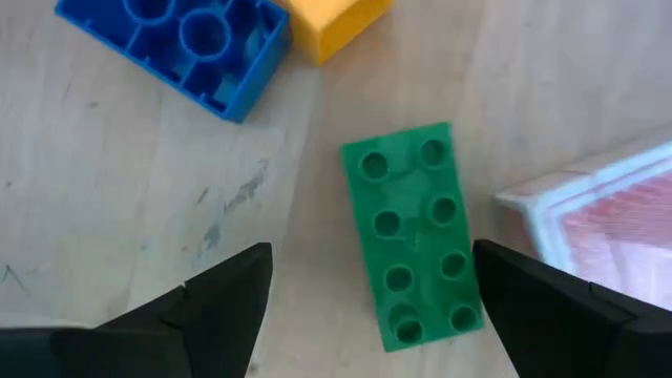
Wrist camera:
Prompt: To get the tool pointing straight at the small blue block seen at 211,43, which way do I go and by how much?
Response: 4.4 centimetres to the left, then 6.2 centimetres up

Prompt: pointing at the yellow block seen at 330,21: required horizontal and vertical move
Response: 1.2 centimetres to the left, then 6.6 centimetres up

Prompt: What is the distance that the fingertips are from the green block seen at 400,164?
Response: 3.3 centimetres

